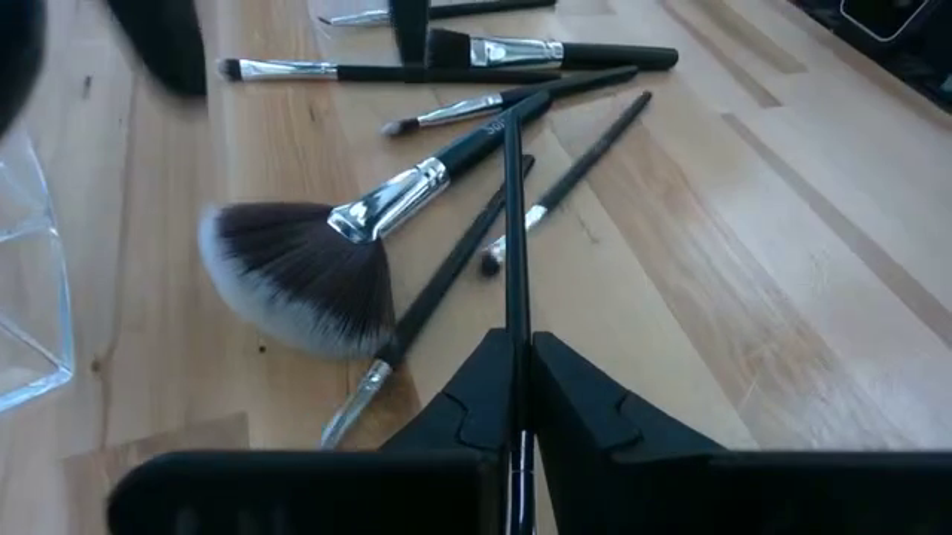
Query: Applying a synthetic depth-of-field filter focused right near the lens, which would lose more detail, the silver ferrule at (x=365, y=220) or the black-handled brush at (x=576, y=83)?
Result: The black-handled brush.
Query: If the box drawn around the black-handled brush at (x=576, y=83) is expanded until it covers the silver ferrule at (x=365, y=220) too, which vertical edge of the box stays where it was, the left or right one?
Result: Right.
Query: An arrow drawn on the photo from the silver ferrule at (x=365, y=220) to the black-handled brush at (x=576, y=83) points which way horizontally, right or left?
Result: Right.
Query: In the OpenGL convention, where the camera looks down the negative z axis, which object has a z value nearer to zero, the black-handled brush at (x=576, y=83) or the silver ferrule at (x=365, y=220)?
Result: The silver ferrule.
